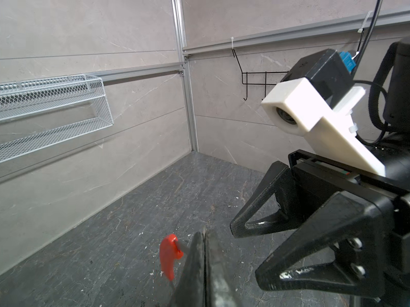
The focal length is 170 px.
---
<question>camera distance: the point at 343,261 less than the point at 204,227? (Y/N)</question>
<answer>Y</answer>
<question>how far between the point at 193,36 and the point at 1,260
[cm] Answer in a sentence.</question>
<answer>Between the point at 193,36 and the point at 1,260, the distance is 95.3 centimeters.</answer>
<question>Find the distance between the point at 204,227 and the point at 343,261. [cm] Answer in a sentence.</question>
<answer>The 3D distance between the point at 204,227 and the point at 343,261 comes to 43.8 centimeters.</answer>
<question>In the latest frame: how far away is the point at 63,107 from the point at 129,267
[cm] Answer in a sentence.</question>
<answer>Measured in 3D, the distance from the point at 129,267 to the point at 63,107 is 46.6 centimeters.</answer>
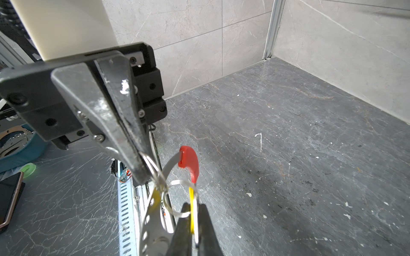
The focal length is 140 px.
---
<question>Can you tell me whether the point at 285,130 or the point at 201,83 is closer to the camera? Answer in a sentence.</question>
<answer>Looking at the point at 285,130 and the point at 201,83, what sits nearer the lens is the point at 285,130.</answer>
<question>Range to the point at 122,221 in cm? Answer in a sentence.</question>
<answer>The point at 122,221 appears at a camera distance of 36.6 centimeters.</answer>
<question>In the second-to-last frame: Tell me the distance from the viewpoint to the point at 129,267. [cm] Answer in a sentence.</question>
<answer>From where the picture was taken, the point at 129,267 is about 45.2 centimeters away.</answer>
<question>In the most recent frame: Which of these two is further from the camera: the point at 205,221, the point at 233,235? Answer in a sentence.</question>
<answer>As for the point at 205,221 and the point at 233,235, the farther away is the point at 233,235.</answer>
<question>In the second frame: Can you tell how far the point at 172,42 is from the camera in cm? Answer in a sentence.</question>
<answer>The point at 172,42 lies at roughly 60.9 centimeters from the camera.</answer>
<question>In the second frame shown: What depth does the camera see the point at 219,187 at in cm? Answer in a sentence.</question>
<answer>The estimated depth of the point at 219,187 from the camera is 38.4 centimeters.</answer>
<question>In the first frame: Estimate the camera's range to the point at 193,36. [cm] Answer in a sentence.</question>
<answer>Measured from the camera, the point at 193,36 is 75.2 centimeters away.</answer>
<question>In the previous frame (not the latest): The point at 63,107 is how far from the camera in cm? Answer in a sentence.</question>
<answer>The distance from the camera to the point at 63,107 is 51.3 centimeters.</answer>
